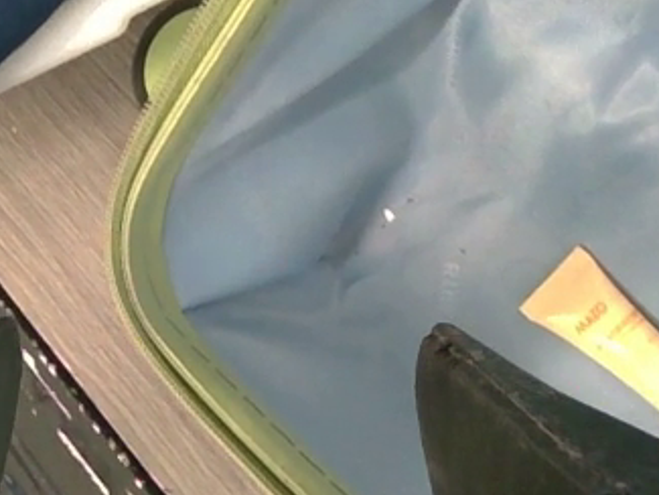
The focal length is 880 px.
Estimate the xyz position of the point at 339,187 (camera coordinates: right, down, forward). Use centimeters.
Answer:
(0.3, -2.1, 30.7)

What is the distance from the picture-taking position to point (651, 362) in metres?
0.303

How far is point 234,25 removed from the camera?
0.740ft

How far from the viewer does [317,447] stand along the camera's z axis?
0.819 feet

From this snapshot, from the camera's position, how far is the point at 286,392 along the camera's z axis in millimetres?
260

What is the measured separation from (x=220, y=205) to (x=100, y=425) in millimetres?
169

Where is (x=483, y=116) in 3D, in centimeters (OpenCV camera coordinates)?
(5.2, -4.5, 31.0)

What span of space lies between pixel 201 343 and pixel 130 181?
0.051m

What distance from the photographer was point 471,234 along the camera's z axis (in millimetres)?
327

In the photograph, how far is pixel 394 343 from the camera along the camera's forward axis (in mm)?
327

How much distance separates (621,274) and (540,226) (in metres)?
0.031

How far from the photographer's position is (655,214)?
29.5cm

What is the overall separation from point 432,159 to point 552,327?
0.073m

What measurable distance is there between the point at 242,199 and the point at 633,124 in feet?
0.411

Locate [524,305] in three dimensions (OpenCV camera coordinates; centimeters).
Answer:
(6.7, 2.0, 31.8)

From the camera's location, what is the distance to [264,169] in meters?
0.279

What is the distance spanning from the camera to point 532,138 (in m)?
0.306
